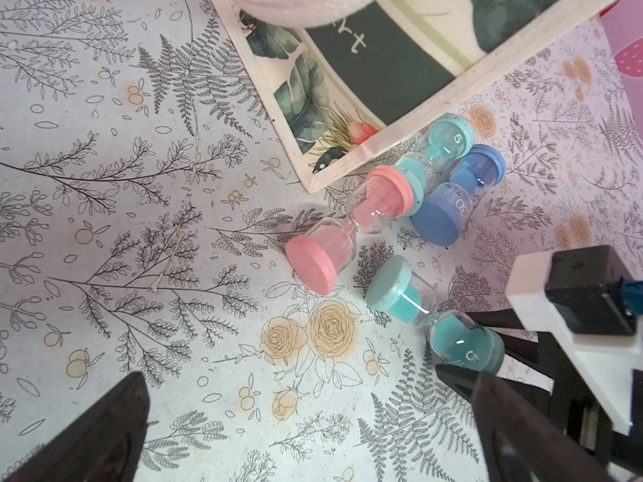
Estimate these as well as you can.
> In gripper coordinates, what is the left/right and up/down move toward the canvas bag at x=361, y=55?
2.7 centimeters right / 6.9 centimeters up
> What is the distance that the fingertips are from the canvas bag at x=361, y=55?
about 16.2 centimeters
